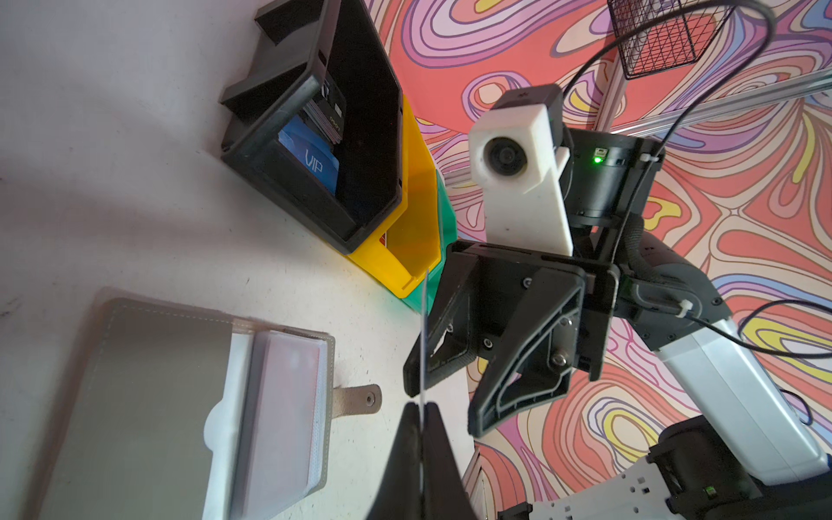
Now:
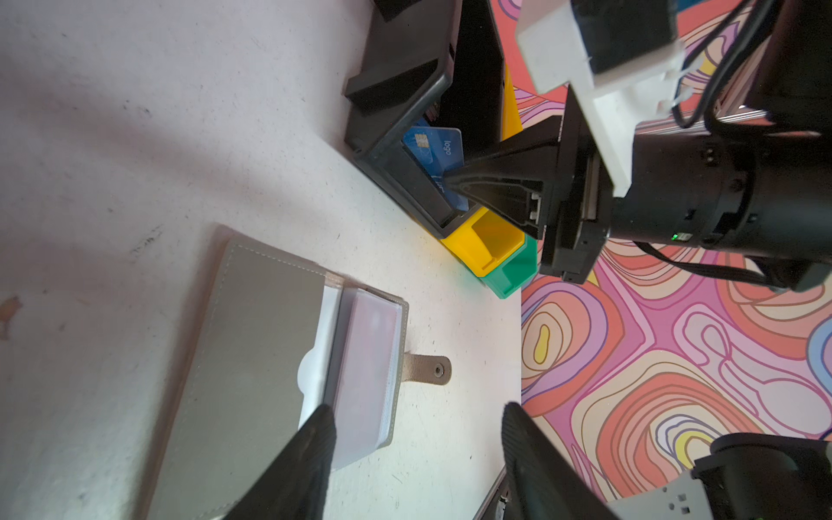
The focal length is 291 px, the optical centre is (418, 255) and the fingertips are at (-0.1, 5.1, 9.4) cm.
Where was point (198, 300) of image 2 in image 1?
[72, 372]
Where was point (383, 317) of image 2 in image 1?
[303, 355]
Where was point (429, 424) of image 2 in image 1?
[369, 457]
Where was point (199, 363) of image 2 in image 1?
[74, 440]
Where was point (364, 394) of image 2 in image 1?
[287, 439]
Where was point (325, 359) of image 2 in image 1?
[238, 409]
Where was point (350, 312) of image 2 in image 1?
[263, 356]
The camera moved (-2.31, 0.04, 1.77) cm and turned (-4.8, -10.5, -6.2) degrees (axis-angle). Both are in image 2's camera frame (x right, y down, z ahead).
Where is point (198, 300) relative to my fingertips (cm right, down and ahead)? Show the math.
In image 1: (72, 372)
Lens distortion: small
With the camera's turn undone = (72, 372) rotated by (4.8, 10.5, 6.2) degrees = (177, 300)
Disparity in x = 177 - 198 = -21 px
Pixels from centre = 177 - 418 = -241 px
Depth = (focal length × move right - pixels from centre × move ahead) / disparity = (291 × (-2.31) - (-241) × 1.77) / (-21) = (-672.21 - (-426.57)) / (-21) = -245.64 / (-21) = 11.7 cm
Right of the camera = (x - centre x) × depth / focal length = (198 - 418) × 11.7 / 291 = -8.8 cm
Down from the camera = (y - centre y) × depth / focal length = (300 - 255) × 11.7 / 291 = 1.8 cm
Offset = (right, down, depth) - fingertips = (-8.8, 1.8, 11.7) - (-0.1, 5.1, 9.4) = (-8.7, -3.3, 2.3) cm
Is that point where the fingertips would close? no
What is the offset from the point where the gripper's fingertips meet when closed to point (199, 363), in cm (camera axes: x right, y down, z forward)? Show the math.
In image 1: (74, 440)
Lens distortion: small
With the camera's turn undone = (74, 440) rotated by (4.8, 10.5, 6.2) degrees = (177, 353)
Disparity in x = 177 - 199 = -22 px
Pixels from centre = 177 - 418 = -241 px
Depth = (focal length × move right - pixels from centre × move ahead) / disparity = (291 × (-2.31) - (-241) × 1.77) / (-22) = (-672.21 - (-426.57)) / (-22) = -245.64 / (-22) = 11.2 cm
Right of the camera ≈ -8.5 cm
Down from the camera ≈ 3.8 cm
Offset = (right, down, depth) - fingertips = (-8.5, 3.8, 11.2) - (-0.1, 5.1, 9.4) = (-8.4, -1.3, 1.8) cm
Is that point where the fingertips would close? no
